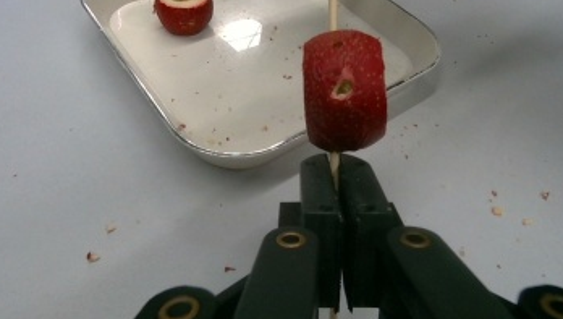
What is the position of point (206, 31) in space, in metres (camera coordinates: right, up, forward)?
(-0.041, 0.071, 0.197)

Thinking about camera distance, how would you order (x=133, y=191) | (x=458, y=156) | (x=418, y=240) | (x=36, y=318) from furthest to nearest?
(x=458, y=156) > (x=133, y=191) > (x=36, y=318) > (x=418, y=240)

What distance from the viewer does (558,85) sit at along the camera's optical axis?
0.673 ft

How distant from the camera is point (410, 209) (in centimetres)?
14.4

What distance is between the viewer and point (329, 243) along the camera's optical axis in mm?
72

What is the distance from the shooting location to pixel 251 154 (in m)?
0.130

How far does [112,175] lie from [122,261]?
0.121 ft

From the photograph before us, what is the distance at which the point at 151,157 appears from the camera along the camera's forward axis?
0.149 meters

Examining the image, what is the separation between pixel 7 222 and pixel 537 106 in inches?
10.09

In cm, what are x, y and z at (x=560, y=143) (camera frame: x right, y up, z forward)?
(14.5, 0.9, 17.5)

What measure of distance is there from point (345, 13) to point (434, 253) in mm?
197

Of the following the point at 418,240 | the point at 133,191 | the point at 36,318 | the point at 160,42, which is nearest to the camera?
the point at 418,240

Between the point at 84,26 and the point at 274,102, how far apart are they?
4.57 inches

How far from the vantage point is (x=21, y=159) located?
0.470ft

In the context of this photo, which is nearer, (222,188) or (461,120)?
(222,188)

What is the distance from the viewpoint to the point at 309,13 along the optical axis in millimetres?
218

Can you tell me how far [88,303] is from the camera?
114 mm

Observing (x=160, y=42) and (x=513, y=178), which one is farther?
(x=160, y=42)

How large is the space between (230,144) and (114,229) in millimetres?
55

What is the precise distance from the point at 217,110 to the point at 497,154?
0.449ft

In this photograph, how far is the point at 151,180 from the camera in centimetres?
14.2

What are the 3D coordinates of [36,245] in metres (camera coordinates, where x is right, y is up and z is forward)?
(-0.084, -0.030, 0.124)

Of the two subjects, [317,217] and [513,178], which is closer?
[317,217]
